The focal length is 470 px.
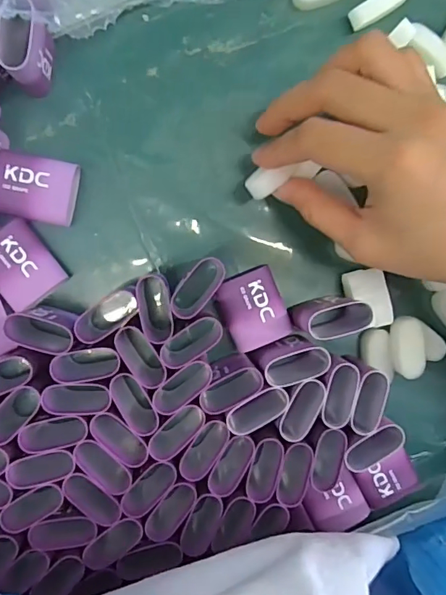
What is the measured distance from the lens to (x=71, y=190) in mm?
251

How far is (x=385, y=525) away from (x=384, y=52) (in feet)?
0.767

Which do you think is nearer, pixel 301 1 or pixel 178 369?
pixel 178 369

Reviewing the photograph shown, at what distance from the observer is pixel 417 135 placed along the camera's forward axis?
0.188 metres

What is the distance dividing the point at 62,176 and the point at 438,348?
0.767 feet

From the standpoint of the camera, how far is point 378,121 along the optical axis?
0.653 ft

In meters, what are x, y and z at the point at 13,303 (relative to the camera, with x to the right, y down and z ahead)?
(-0.115, 0.003, 0.253)

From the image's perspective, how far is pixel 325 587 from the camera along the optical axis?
178 mm

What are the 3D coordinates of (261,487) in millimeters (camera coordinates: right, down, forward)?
(21, 104, 258)

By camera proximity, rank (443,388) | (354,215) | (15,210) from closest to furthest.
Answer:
(354,215)
(15,210)
(443,388)

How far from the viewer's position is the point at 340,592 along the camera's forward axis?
179mm

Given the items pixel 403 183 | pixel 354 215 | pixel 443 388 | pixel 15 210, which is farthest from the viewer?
pixel 443 388

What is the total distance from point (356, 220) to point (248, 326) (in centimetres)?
8.3

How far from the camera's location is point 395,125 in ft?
0.639

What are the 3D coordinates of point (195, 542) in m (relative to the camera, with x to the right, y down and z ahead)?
(-0.015, 0.135, 0.260)

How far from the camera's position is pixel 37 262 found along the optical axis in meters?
0.251

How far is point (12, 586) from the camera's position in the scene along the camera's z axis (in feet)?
0.808

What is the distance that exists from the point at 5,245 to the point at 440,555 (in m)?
0.284

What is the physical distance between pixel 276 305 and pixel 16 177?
0.516ft

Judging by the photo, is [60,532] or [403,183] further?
[60,532]

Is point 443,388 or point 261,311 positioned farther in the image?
point 443,388

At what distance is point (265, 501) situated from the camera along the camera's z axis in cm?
24.8

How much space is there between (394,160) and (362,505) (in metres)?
0.202
